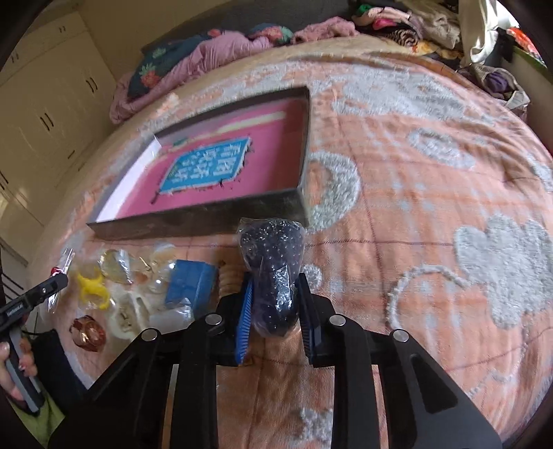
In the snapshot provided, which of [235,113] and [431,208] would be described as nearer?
[431,208]

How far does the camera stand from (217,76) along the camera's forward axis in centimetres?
77.8

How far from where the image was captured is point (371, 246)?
4.98 inches

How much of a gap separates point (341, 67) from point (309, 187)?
439 mm

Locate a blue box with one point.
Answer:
[190, 283]

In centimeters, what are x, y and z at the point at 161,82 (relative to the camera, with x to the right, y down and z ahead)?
(-79.5, -100.7, 107.1)

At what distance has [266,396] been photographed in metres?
0.097

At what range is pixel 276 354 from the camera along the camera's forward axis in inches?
4.41

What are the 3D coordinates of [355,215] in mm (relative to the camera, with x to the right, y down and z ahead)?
(57, -8, 143)

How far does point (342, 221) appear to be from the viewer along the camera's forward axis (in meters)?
0.144

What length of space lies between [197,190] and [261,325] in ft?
0.558

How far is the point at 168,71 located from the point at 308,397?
167.3 cm

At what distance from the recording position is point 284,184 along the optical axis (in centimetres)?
18.7

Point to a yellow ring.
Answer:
(92, 286)

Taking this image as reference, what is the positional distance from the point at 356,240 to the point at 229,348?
0.104 metres

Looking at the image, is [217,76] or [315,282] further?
[217,76]

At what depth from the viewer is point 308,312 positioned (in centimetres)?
8.1

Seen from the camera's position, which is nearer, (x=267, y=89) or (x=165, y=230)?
(x=165, y=230)

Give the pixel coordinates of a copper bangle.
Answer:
(88, 333)

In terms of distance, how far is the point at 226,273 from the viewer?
0.142 meters
